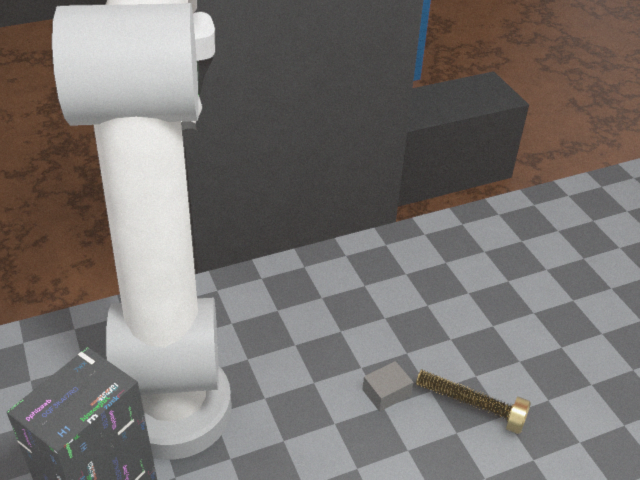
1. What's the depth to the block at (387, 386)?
The camera depth at the block at (387, 386) is 89.0 centimeters.
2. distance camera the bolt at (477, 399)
Along the camera's viewing axis, the bolt at (477, 399) is 88.2 centimeters out.
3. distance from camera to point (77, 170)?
The camera depth at point (77, 170) is 244.0 centimeters.
